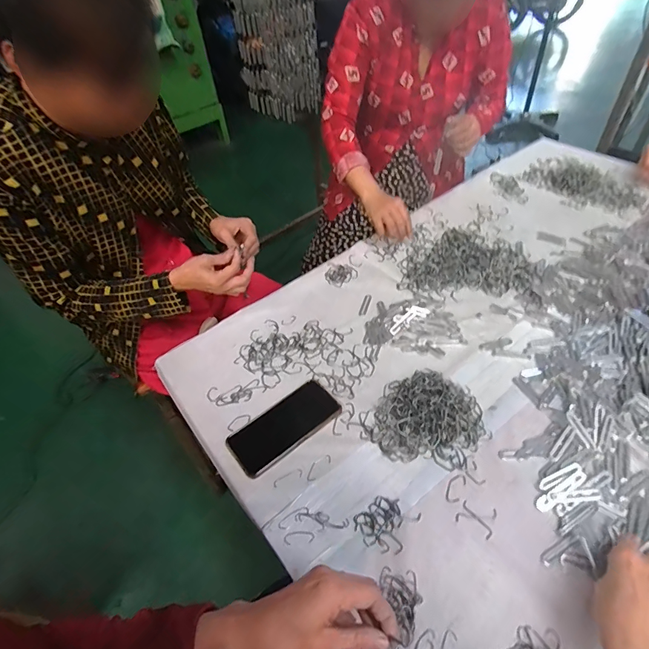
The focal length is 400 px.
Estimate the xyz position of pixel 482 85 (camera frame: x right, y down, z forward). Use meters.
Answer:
(0.402, -0.608, 1.006)

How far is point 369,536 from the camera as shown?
1.596ft

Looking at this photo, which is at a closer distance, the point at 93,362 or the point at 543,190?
the point at 543,190

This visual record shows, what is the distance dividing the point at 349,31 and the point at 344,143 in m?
0.23

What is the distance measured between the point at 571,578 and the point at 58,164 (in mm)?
879

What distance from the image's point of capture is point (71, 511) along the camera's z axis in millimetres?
1489

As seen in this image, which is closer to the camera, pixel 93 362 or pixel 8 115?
pixel 8 115

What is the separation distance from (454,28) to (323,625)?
45.56 inches

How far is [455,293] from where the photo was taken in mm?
761

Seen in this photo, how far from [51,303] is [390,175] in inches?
34.06

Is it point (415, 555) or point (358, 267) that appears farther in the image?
point (358, 267)

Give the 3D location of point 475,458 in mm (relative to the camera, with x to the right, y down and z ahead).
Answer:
(206, 183, 541)

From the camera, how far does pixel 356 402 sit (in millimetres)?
617

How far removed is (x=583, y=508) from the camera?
473 millimetres

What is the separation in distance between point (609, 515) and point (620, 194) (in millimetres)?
804

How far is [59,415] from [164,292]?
4.480 feet

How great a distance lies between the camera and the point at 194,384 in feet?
2.19

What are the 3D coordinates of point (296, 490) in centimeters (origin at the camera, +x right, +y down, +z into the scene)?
(-3.8, 22.4, 53.4)

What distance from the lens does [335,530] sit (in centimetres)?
49.6

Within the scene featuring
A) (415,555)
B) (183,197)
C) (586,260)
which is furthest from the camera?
(183,197)

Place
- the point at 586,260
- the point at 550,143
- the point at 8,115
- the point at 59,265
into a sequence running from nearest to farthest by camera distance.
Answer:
the point at 8,115 → the point at 59,265 → the point at 586,260 → the point at 550,143

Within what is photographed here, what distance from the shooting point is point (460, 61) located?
0.95 metres

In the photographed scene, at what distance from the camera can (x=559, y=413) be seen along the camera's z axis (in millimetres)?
567
